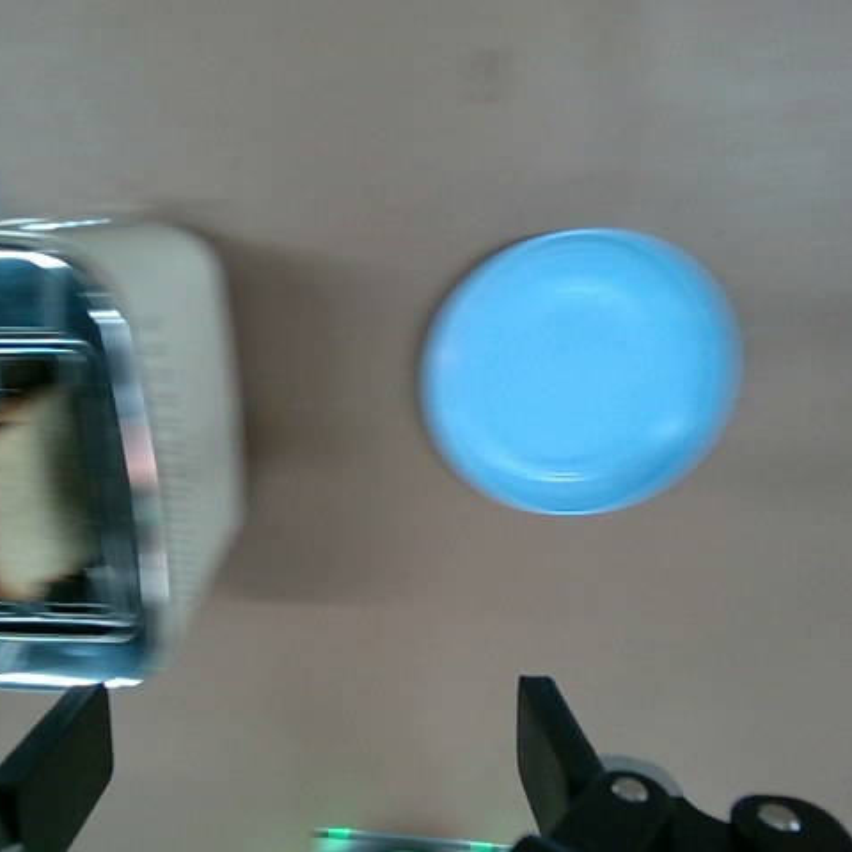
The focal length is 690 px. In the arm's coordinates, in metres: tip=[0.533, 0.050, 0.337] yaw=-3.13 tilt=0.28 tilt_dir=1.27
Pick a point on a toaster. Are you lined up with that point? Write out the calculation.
Toaster: at (187, 446)
Going straight down, the gripper lands at: (388, 352)
Offset right in the image ≈ -0.108 m
Offset up in the image ≈ -0.024 m
Image right, in the arm's axes = (cos(yaw), sin(yaw)) = (cos(-3.13), sin(-3.13)) = (-1.000, -0.012)
Image up, in the arm's axes = (-sin(yaw), cos(yaw)) = (0.012, -1.000)
Move = offset right · image right + offset up · image up = -0.108 · (-1.000, -0.012) + (-0.024) · (0.012, -1.000) = (0.108, 0.025) m
Goal = tip + move = (0.533, 0.050) + (0.108, 0.025) = (0.641, 0.075) m
Distance to move = √(0.108² + 0.025²) = 0.111 m
Lined up (within 0.02 m)? 0.111 ≥ 0.02, so no
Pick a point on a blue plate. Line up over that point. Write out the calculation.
Blue plate: at (581, 371)
Going straight down, the gripper lands at: (388, 352)
Offset right in the image ≈ 0.135 m
Offset up in the image ≈ -0.013 m
Image right, in the arm's axes = (cos(yaw), sin(yaw)) = (cos(-3.13), sin(-3.13)) = (-1.000, -0.012)
Image up, in the arm's axes = (-sin(yaw), cos(yaw)) = (0.012, -1.000)
Move = offset right · image right + offset up · image up = 0.135 · (-1.000, -0.012) + (-0.013) · (0.012, -1.000) = (-0.135, 0.011) m
Goal = tip + move = (0.533, 0.050) + (-0.135, 0.011) = (0.398, 0.061) m
Distance to move = √((-0.135)² + 0.011²) = 0.135 m
Lined up before the move (within 0.02 m)? 0.135 ≥ 0.02, so no
